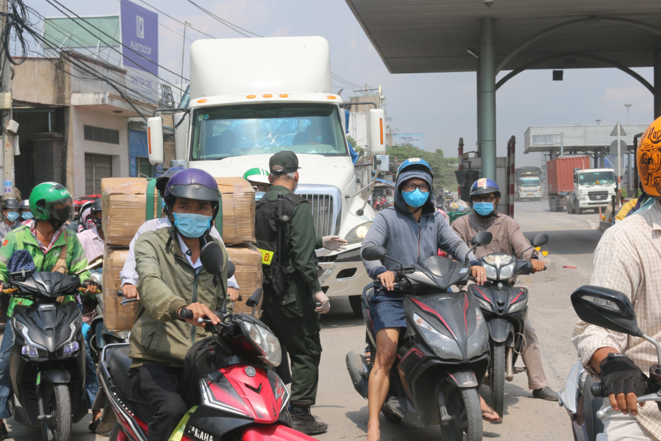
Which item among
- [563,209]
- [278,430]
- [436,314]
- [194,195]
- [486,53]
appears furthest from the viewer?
[563,209]

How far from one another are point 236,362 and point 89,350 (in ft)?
9.89

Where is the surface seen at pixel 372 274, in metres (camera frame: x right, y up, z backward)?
(0.29, -0.37, -4.46)

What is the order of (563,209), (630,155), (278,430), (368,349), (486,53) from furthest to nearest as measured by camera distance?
(563,209), (630,155), (486,53), (368,349), (278,430)

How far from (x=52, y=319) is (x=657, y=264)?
12.6 ft

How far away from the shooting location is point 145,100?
88.0ft

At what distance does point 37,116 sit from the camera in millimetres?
22098

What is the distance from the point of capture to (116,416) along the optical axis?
330 centimetres

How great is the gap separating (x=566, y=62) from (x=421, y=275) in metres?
16.5

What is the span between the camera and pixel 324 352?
291 inches

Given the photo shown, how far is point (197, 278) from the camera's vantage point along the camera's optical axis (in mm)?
3196

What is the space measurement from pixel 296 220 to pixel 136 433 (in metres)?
2.11

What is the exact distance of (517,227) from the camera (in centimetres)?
593

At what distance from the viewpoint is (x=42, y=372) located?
14.6 feet

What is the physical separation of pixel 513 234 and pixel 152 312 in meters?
3.85

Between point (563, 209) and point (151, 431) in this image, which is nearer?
point (151, 431)

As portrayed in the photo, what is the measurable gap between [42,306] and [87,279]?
1.17ft

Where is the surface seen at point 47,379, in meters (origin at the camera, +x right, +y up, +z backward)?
(-1.91, -1.07, -4.41)

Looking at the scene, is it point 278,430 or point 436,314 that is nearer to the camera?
point 278,430

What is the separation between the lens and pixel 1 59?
16.2m

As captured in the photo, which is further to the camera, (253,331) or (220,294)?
(220,294)

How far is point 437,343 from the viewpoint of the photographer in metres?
3.96

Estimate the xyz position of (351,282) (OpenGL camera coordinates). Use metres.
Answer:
(0.27, -0.81, -8.51)
